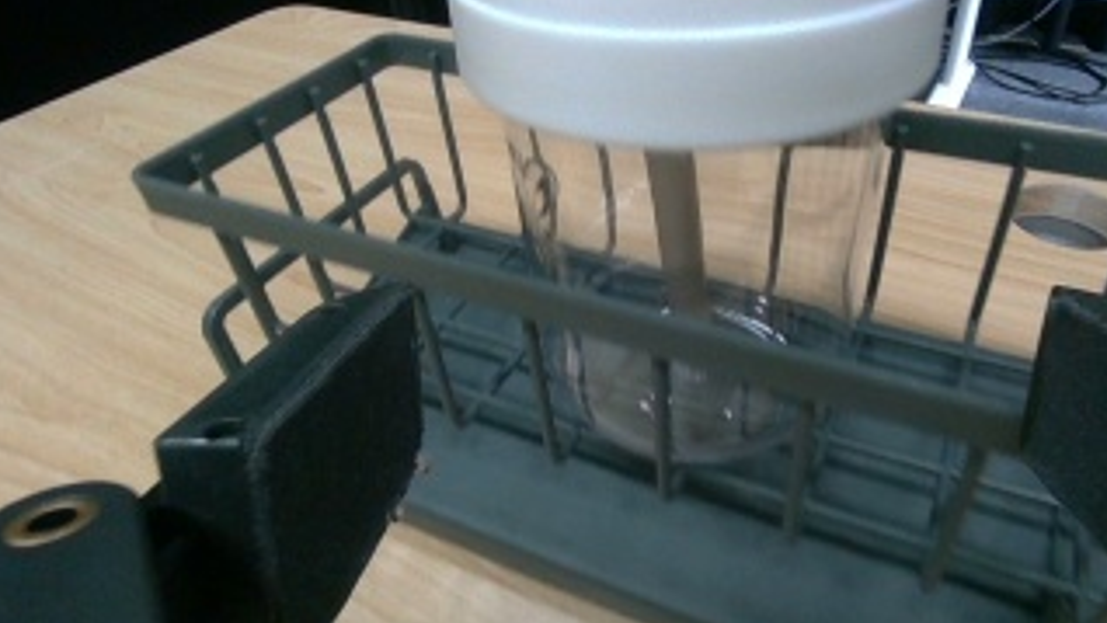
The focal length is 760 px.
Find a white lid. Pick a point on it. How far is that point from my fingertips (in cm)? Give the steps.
Where the fingertips would meet: pixel (706, 335), depth ≈ 11.2 cm
White lid: pixel (694, 12), depth ≈ 9.5 cm
Ahead = object depth - fingertip depth = 9.5 - 11.2 = -1.7 cm
Right of the fingertips ≈ -0.3 cm
Down from the fingertips ≈ -4.2 cm
Distance = √(ahead² + right² + down²) = √((-1.7)² + (-0.3)² + (-4.2)²) = 4.5 cm
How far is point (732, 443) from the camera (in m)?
0.156
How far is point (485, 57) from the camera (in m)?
0.112
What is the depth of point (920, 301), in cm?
27.8
